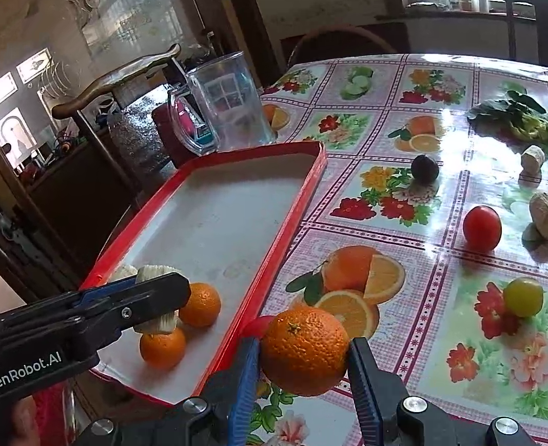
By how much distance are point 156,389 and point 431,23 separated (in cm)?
173.0

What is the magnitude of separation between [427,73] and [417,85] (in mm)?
36

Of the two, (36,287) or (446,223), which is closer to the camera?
(446,223)

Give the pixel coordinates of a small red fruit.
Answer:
(258,323)

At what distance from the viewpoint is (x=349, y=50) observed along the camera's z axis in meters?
1.562

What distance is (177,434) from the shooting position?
0.062 metres

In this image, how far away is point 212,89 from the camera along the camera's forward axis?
0.367m

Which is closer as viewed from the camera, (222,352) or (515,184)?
(222,352)

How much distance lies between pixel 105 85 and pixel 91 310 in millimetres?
803

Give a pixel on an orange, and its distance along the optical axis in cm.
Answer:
[305,351], 10.4 cm

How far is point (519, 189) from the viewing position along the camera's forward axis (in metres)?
0.230

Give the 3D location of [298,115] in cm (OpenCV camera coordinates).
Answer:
(3.7, -17.1, 48.1)

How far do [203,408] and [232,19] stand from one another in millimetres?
1878

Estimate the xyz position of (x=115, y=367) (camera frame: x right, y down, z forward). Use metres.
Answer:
(-0.139, 0.117, 0.225)

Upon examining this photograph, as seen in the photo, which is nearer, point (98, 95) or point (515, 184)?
point (515, 184)

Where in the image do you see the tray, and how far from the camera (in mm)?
(290, 227), 254 mm

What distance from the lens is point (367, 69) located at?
1.553 feet

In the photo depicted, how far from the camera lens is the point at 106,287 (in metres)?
0.161

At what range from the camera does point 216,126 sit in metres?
0.401

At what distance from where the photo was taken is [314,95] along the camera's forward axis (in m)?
0.491
